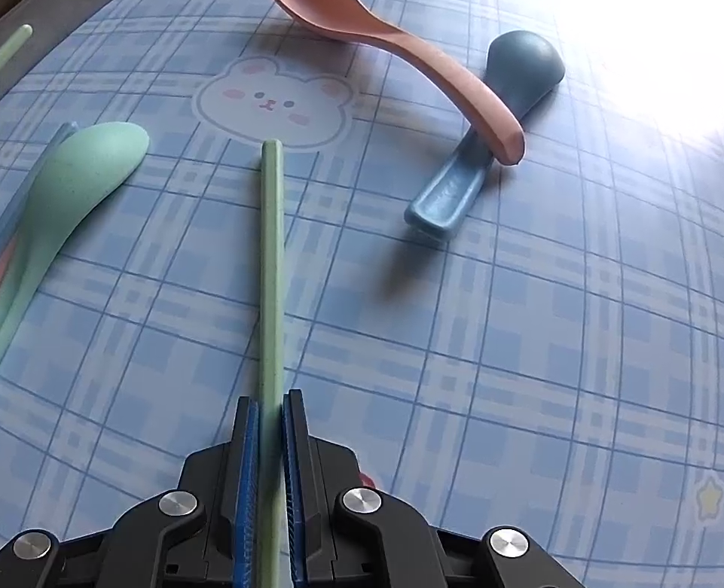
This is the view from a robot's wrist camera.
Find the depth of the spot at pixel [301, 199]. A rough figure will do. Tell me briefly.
Depth: 0.16 m.
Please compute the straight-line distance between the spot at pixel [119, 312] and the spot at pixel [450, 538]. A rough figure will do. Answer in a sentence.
It's about 0.12 m.
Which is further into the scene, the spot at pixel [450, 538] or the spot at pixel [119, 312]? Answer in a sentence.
It would be the spot at pixel [119, 312].
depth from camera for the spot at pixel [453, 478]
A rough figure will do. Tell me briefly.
Depth: 0.12 m.
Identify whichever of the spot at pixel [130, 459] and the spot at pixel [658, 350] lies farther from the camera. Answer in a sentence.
The spot at pixel [658, 350] is farther.
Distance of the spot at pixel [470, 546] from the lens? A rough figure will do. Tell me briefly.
About 0.07 m.
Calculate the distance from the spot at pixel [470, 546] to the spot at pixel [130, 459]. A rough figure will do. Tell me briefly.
~0.10 m
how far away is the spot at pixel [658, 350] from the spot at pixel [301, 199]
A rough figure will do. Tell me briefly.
Somewhere around 0.14 m.
